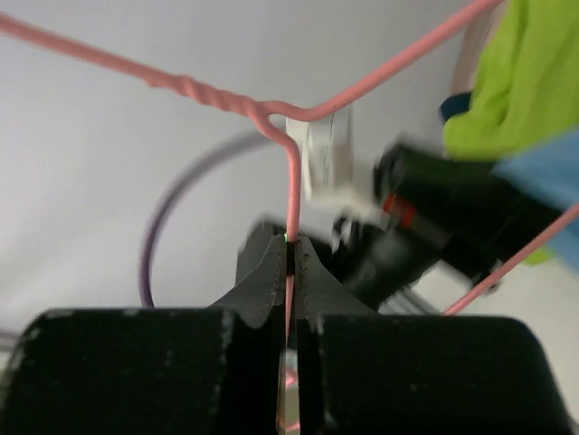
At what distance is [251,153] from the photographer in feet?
2.302

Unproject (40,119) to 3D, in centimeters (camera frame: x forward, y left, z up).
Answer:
(58.3, 43.0, 15.0)

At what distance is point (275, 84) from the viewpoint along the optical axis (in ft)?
2.228

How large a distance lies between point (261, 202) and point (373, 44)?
1.277 ft

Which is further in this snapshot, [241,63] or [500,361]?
[241,63]

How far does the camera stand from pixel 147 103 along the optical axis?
2.029 feet

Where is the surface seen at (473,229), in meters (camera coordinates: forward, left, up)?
(0.225, -0.113, -0.013)

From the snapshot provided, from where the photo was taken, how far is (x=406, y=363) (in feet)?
0.106

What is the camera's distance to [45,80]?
1.867 ft

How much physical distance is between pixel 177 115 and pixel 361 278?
517 millimetres

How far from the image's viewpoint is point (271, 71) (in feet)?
2.202

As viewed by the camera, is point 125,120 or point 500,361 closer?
point 500,361

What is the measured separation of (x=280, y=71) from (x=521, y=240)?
1.833 feet

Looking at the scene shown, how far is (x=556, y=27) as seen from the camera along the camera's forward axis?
0.363 metres

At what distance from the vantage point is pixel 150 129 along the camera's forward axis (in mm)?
631

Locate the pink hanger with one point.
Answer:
(291,181)

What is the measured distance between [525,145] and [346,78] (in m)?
0.417

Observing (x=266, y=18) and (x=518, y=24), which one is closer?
(x=518, y=24)
